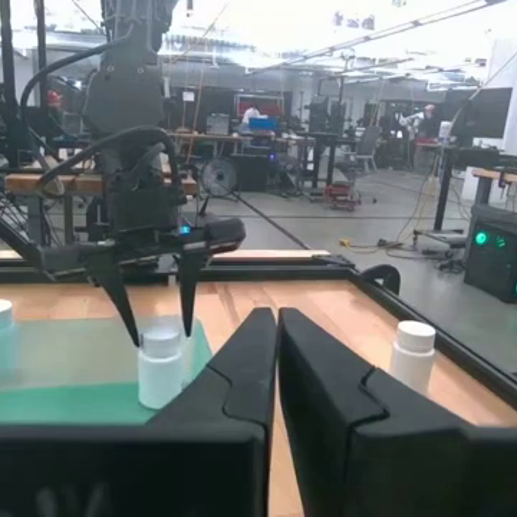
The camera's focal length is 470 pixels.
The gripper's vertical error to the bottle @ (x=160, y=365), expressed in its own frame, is 17.7 cm down.
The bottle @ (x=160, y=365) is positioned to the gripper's left.
